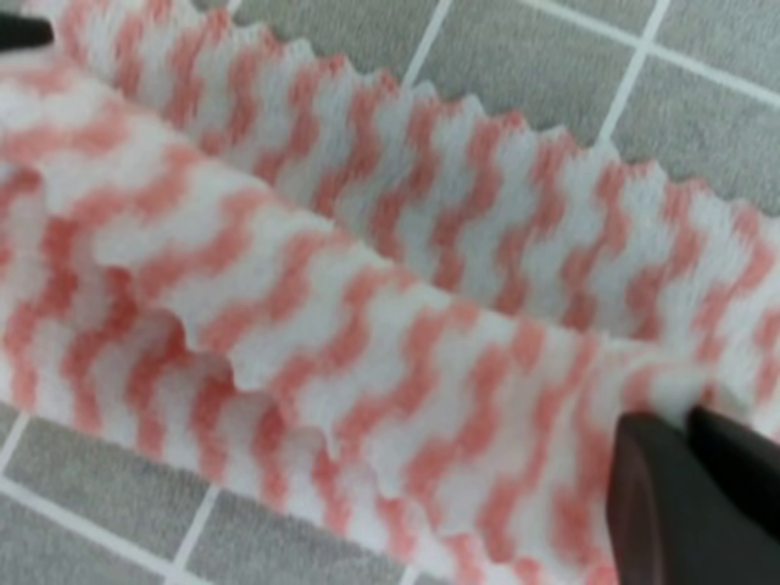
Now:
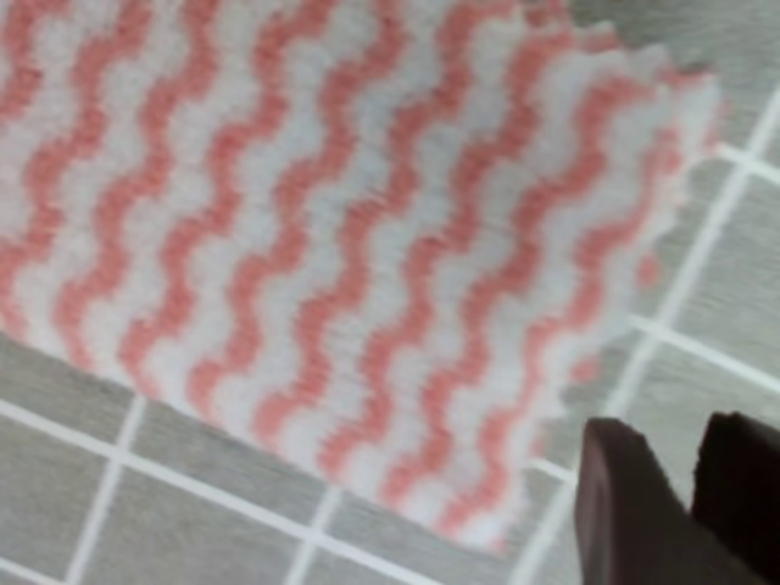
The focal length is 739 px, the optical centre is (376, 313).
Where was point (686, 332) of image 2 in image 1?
out of view
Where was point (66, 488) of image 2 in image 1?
out of view
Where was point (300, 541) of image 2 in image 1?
out of view
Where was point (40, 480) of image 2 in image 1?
out of view
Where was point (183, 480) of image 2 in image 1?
out of view
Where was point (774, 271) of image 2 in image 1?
out of view
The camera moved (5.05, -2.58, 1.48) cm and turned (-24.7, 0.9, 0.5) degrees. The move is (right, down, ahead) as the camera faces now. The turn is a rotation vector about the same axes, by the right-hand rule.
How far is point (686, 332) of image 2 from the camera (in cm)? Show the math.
Same point in image 1: out of view, so can't triangulate
Depth ≈ 16.4 cm
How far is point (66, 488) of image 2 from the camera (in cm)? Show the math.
Same point in image 1: out of view, so can't triangulate
Depth ≈ 17.8 cm
